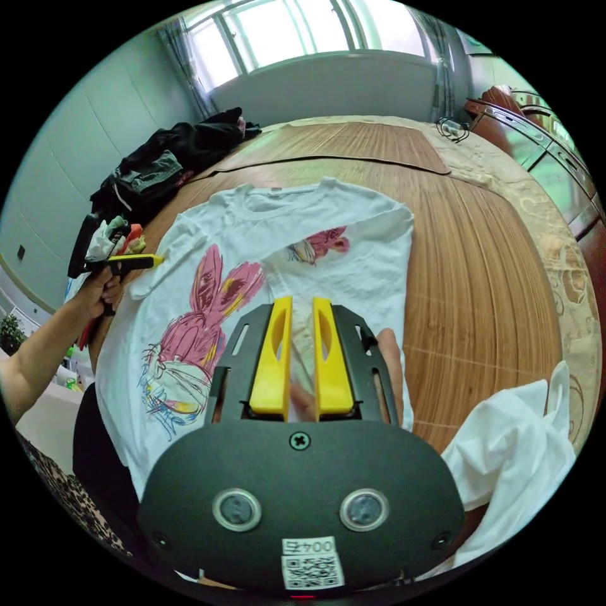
est. distance the surface at [425, 416] to the surface at [417, 301] (centimetres) = 12
spatial distance the surface at [417, 194] to the surface at [347, 267] (centimetres) = 23
the surface at [372, 221] distance to camera (centimetres) = 20
foreground pick, the surface at [368, 269] vs the surface at [417, 194] = surface at [368, 269]
est. distance the surface at [372, 221] to the surface at [358, 292] (centimetres) = 10
camera depth of the surface at [347, 267] (centimetres) = 19
the surface at [417, 301] depth value (centimetres) = 17
camera depth of the surface at [358, 292] (centimetres) = 18
